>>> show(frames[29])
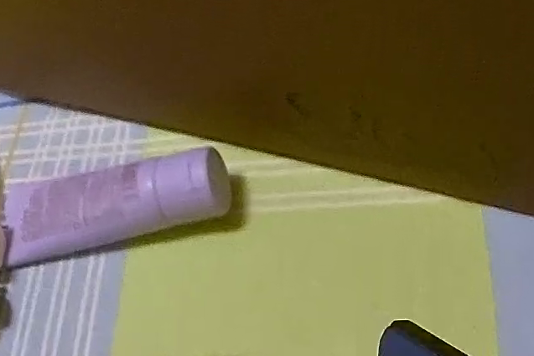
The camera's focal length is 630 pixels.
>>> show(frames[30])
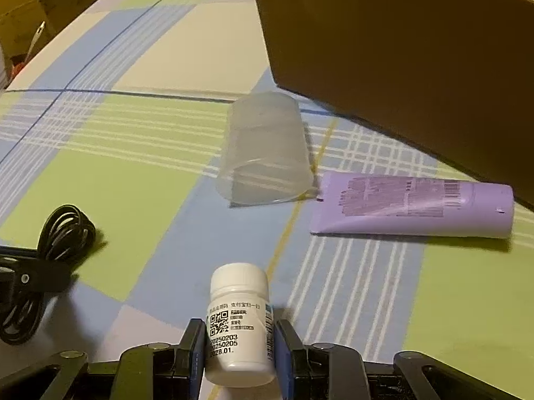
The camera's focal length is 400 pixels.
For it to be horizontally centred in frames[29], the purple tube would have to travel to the right.
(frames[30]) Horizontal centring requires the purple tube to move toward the left.
